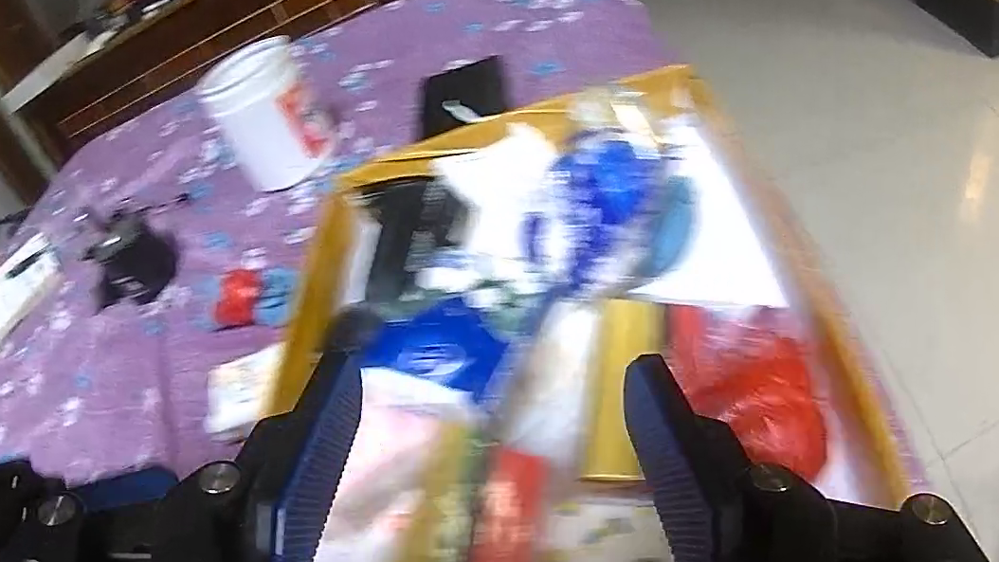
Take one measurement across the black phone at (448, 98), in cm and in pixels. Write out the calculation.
Real span ≈ 7.9 cm
Edge pixels: (417, 110), (506, 79)
Span in the image = sqrt((506 - 417)^2 + (110 - 79)^2) = 94 px
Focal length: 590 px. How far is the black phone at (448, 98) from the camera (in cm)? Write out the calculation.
Depth = focal length * real span / span in the image = 590 * 7.9 / 94 = 49.6 cm
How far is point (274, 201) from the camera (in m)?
0.462
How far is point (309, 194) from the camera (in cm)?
45.2
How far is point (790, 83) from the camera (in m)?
1.581
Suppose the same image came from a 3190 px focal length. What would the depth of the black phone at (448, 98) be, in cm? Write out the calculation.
Depth = focal length * real span / span in the image = 3190 * 7.9 / 94 = 268.1 cm
